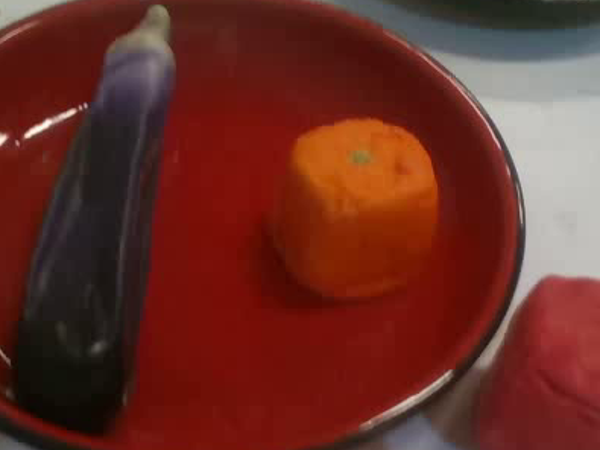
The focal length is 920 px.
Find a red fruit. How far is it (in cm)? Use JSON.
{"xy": [596, 394], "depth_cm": 27.6}
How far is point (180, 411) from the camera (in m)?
0.334
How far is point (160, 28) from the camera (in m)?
0.405
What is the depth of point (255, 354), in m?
0.349
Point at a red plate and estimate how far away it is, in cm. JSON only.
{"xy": [217, 389], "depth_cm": 34.0}
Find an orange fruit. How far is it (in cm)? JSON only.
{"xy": [354, 209], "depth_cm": 33.3}
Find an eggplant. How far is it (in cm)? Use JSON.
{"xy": [93, 239], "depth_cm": 33.1}
